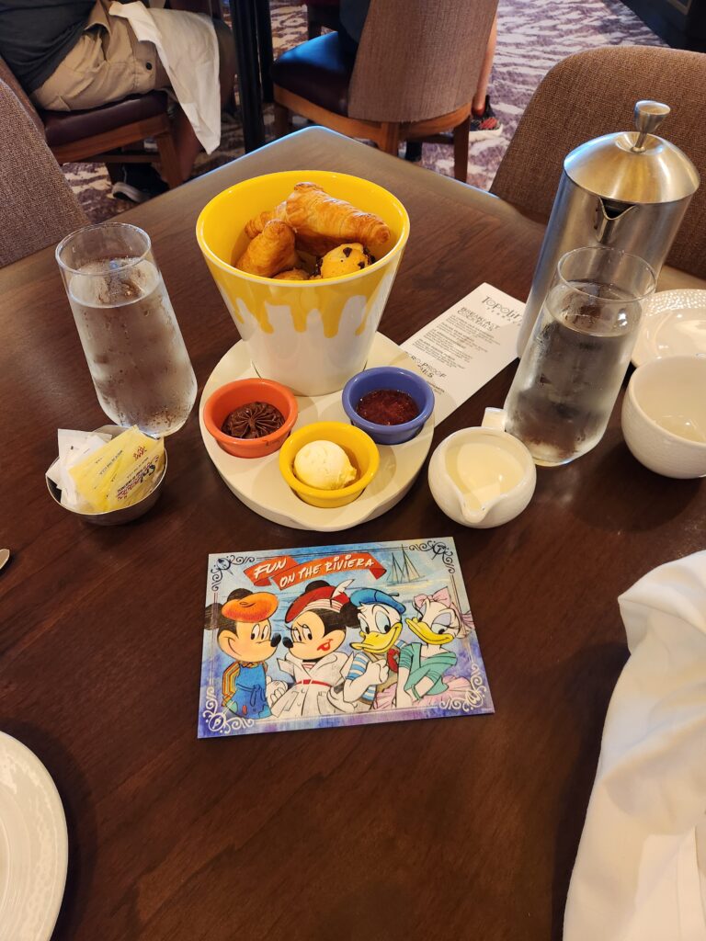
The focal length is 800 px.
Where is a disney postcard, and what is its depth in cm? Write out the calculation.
Position in the image: (337, 637)
Endpoints: (204, 649), (472, 629)
Apparent span = sqrt((472 - 204)^2 + (649 - 629)^2) = 269 px
Physical span: about 16.7 cm
Depth = focal length * physical span / apparent span = 800 * 16.7 / 269 = 49.7 cm
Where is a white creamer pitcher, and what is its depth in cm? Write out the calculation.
Position in the image: (482, 474)
Endpoints: (466, 525), (502, 412)
Apparent span = sqrt((502 - 466)^2 + (525 - 412)^2) = 119 px
Physical span: about 8.2 cm
Depth = focal length * physical span / apparent span = 800 * 8.2 / 119 = 55.1 cm
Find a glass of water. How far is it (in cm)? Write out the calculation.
Position in the image: (578, 353)
Endpoints: (537, 462), (618, 249)
Apparent span = sqrt((618 - 537)^2 + (462 - 249)^2) = 228 px
Physical span: about 15.4 cm
Depth = focal length * physical span / apparent span = 800 * 15.4 / 228 = 54.0 cm
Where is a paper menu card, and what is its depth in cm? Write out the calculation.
Position in the image: (467, 346)
Endpoints: (434, 419), (508, 295)
Apparent span = sqrt((508 - 434)^2 + (419 - 295)^2) = 144 px
Physical span: about 12.2 cm
Depth = focal length * physical span / apparent span = 800 * 12.2 / 144 = 67.8 cm
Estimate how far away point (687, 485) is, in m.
0.58
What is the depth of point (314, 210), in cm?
56.3
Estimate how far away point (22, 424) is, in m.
0.61
